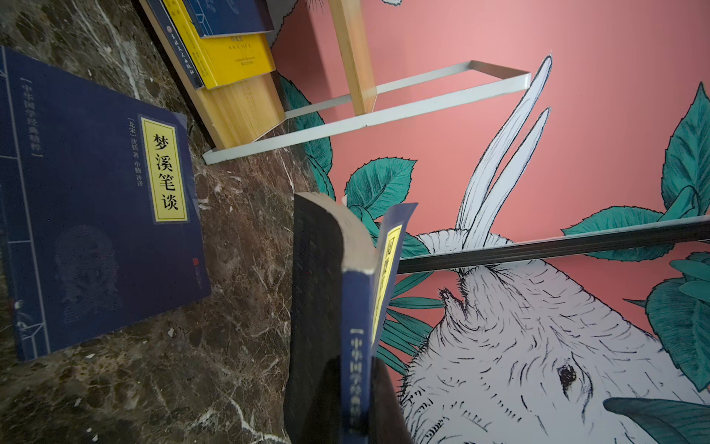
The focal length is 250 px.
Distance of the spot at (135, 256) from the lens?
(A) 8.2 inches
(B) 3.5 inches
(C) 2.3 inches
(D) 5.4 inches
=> A
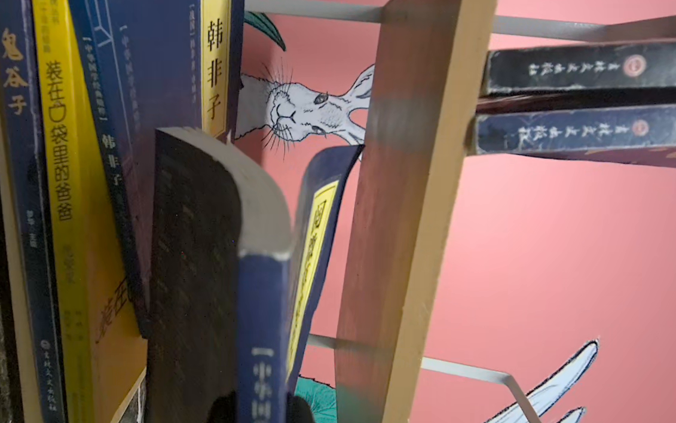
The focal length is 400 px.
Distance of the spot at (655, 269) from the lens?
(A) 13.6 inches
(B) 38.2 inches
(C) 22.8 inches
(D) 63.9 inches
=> C
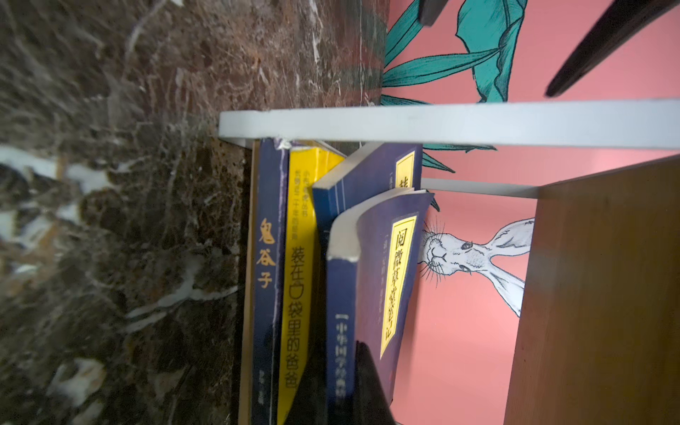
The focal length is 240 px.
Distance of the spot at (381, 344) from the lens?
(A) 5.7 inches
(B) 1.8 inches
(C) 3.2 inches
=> A
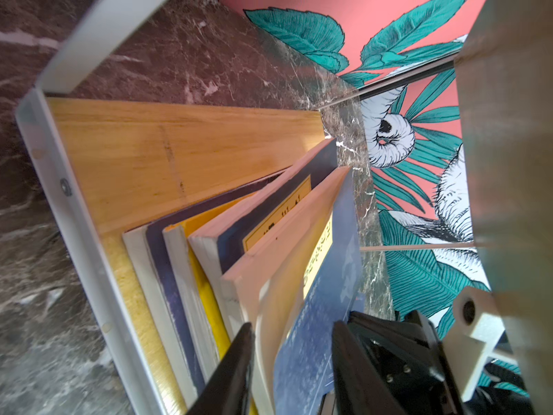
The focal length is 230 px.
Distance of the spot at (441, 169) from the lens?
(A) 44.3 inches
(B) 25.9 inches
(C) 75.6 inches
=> B
